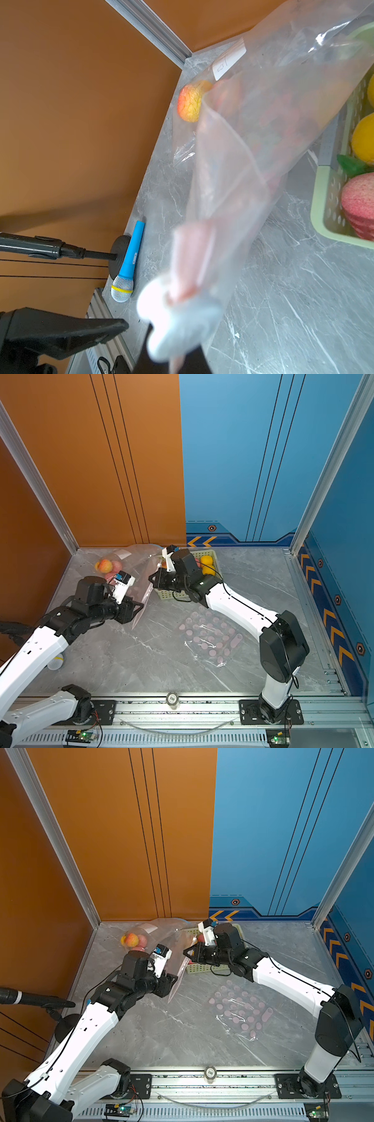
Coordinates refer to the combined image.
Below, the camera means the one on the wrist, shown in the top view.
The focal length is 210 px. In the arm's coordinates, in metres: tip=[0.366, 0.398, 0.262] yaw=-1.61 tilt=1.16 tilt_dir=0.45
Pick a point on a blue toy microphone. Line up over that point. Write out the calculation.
Blue toy microphone: pixel (128, 259)
Spot straight below the gripper: (328, 302)
Gap right in the image ≈ -0.385 m
Gap up in the image ≈ 0.082 m
Image right, in the arm's axes = (cos(yaw), sin(yaw)) = (cos(-1.61), sin(-1.61)) = (-0.039, -0.999)
Image up, in the arm's axes = (-sin(yaw), cos(yaw)) = (0.999, -0.039)
Move = gap right × image right + gap up × image up = -0.385 × (-0.039, -0.999) + 0.082 × (0.999, -0.039) = (0.097, 0.381) m
Target = tip + move = (0.366, 0.398) + (0.097, 0.381) = (0.463, 0.779) m
Distance to move = √(0.097² + 0.381²) = 0.393 m
Lined up before moving (within 0.02 m)? 0.393 ≥ 0.02, so no
